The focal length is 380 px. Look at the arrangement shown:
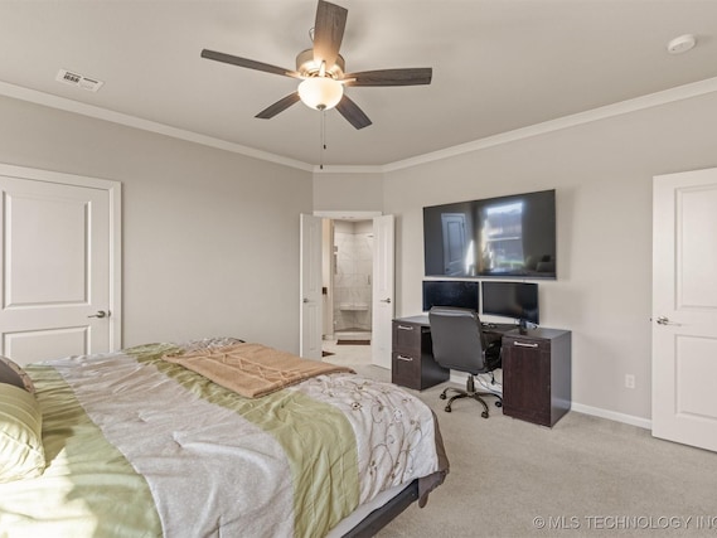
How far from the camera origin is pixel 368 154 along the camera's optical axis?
15.0 feet

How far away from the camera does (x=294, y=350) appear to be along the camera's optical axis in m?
4.77

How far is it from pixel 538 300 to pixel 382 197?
7.93 ft

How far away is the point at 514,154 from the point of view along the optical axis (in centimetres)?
387

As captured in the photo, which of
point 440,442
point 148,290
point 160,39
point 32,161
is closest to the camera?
point 440,442

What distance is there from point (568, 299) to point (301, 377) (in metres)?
2.72

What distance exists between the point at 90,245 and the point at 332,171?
113 inches

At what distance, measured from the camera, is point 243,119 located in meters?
3.52

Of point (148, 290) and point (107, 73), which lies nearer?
point (107, 73)

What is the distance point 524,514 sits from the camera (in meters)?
2.04

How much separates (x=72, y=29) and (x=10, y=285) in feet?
6.36

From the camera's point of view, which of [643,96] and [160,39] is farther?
[643,96]

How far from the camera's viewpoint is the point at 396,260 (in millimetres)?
4982

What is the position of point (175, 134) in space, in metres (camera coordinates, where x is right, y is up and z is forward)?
(-1.81, 1.34, 3.77)

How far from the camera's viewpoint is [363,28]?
7.14 ft

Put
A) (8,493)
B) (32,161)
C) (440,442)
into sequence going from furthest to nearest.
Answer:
(32,161) → (440,442) → (8,493)

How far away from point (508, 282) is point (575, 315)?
0.65 meters

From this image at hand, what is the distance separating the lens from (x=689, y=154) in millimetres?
2903

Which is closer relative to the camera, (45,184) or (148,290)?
(45,184)

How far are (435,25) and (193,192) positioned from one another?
2.83 metres

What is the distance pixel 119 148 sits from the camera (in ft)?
11.3

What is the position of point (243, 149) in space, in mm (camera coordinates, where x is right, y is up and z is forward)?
(-1298, 1355, 4296)

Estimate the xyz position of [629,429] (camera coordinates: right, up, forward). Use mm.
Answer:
(2207, -1304, 3074)
